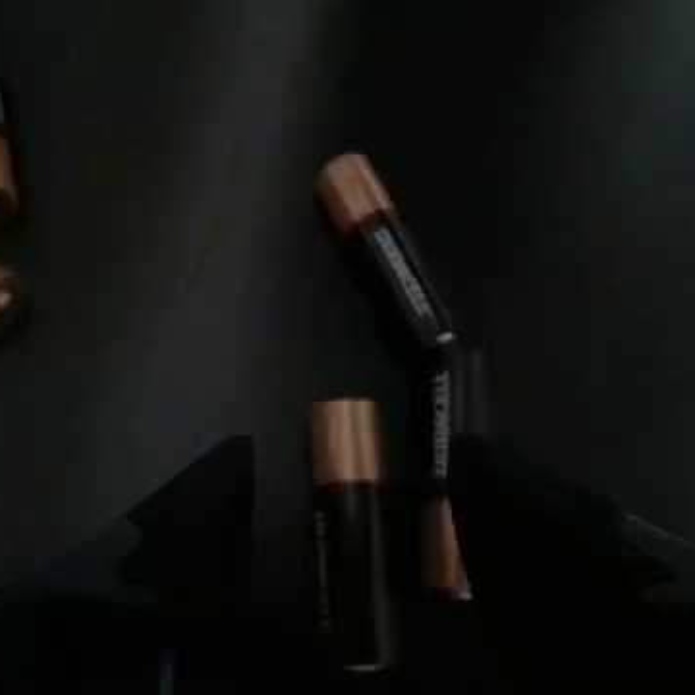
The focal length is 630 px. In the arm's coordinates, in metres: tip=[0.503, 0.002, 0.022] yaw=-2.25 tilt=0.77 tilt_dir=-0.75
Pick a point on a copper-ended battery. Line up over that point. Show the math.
Copper-ended battery: at (348, 522)
Where the gripper would land: (338, 471)
Gap right in the image ≈ 0.002 m
Gap up in the image ≈ -0.009 m
Image right, in the arm's axes = (cos(yaw), sin(yaw)) = (cos(-2.25), sin(-2.25)) = (-0.628, -0.778)
Image up, in the arm's axes = (-sin(yaw), cos(yaw)) = (0.778, -0.628)
Move = gap right × image right + gap up × image up = 0.002 × (-0.628, -0.778) + (-0.009) × (0.778, -0.628) = (-0.008, 0.004) m
Goal = tip + move = (0.503, 0.002) + (-0.008, 0.004) = (0.495, 0.006) m
Distance to move = √((-0.008)² + 0.004²) = 0.009 m
Lined up to begin with (within 0.02 m)? 0.009 < 0.02, so yes
